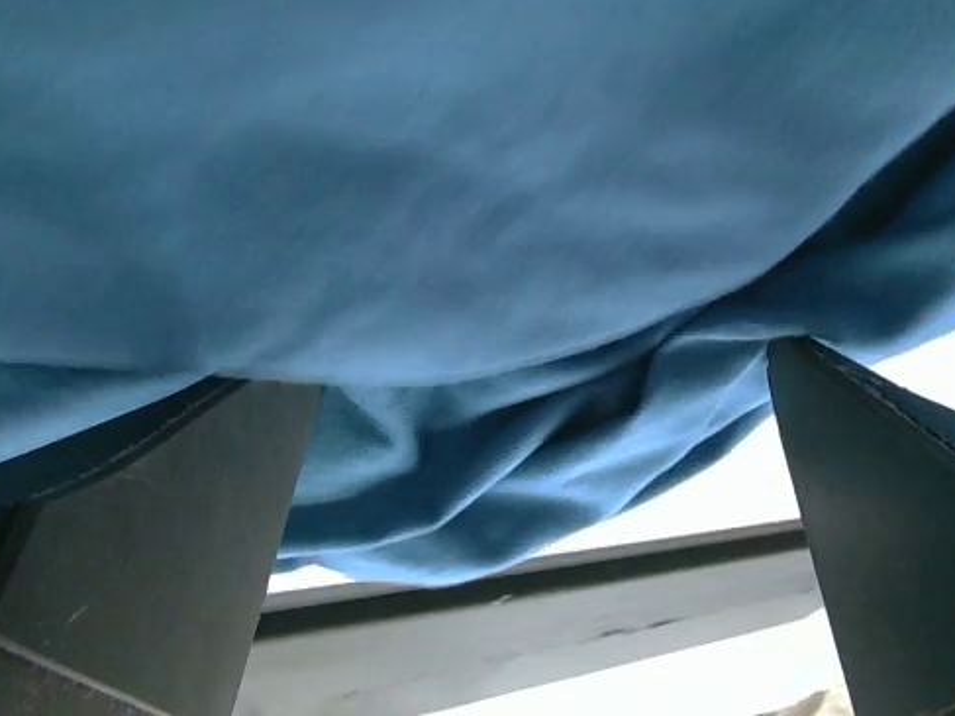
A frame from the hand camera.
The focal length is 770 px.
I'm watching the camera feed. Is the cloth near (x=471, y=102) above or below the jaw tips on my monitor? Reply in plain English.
In the picture, the cloth near (x=471, y=102) is above the jaw tips.
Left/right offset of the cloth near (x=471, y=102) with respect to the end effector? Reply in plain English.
Maybe 0.8 cm left.
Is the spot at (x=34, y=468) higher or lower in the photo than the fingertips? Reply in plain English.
The spot at (x=34, y=468) is lower in the photo.
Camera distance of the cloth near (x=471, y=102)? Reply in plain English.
Looks like 10.5 cm.
